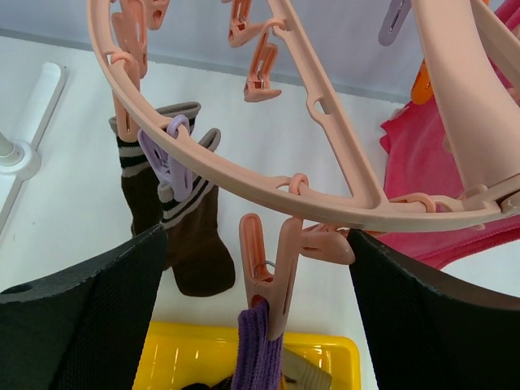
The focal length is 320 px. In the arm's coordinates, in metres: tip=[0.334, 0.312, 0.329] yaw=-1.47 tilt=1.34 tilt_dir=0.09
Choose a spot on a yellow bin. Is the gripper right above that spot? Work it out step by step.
Yellow bin: pixel (183, 355)
Where the gripper would land: (255, 233)
Error right in the image ≈ -0.072 m
Error up in the image ≈ -0.053 m
Image right, in the arm's axes = (cos(yaw), sin(yaw)) = (cos(-1.47), sin(-1.47)) = (0.101, -0.995)
Image up, in the arm's axes = (-sin(yaw), cos(yaw)) = (0.995, 0.101)
Move = error right × image right + error up × image up = -0.072 × (0.101, -0.995) + (-0.053) × (0.995, 0.101) = (-0.060, 0.066) m
Goal = tip + move = (0.334, 0.312) + (-0.060, 0.066) = (0.274, 0.378) m
Distance to move = √((-0.060)² + 0.066²) = 0.089 m
Lined up (within 0.02 m)? 0.089 ≥ 0.02, so no
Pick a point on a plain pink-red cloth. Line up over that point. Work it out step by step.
Plain pink-red cloth: pixel (419, 166)
Where the gripper would land: (255, 233)
Error right in the image ≈ 0.253 m
Error up in the image ≈ 0.200 m
Image right, in the arm's axes = (cos(yaw), sin(yaw)) = (cos(-1.47), sin(-1.47)) = (0.101, -0.995)
Image up, in the arm's axes = (-sin(yaw), cos(yaw)) = (0.995, 0.101)
Move = error right × image right + error up × image up = 0.253 × (0.101, -0.995) + 0.200 × (0.995, 0.101) = (0.225, -0.232) m
Goal = tip + move = (0.334, 0.312) + (0.225, -0.232) = (0.559, 0.080) m
Distance to move = √(0.225² + (-0.232)²) = 0.323 m
Lined up already (within 0.02 m)? 0.323 ≥ 0.02, so no
